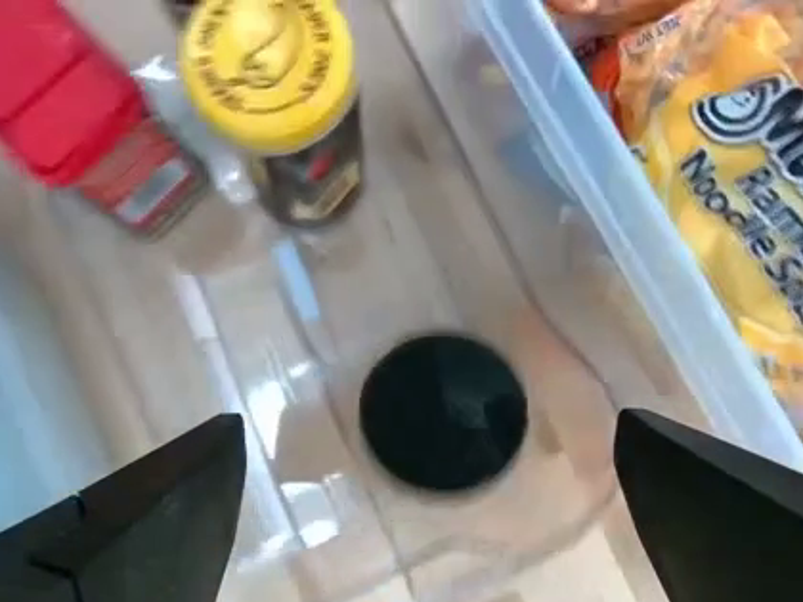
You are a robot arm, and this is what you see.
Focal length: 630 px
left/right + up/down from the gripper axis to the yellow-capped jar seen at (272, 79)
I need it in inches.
Left 1.6in, up 2.5in.
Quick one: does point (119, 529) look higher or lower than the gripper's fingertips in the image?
Lower.
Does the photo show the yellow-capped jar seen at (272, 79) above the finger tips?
Yes.
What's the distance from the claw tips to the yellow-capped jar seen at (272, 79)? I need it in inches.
About 4.6in.
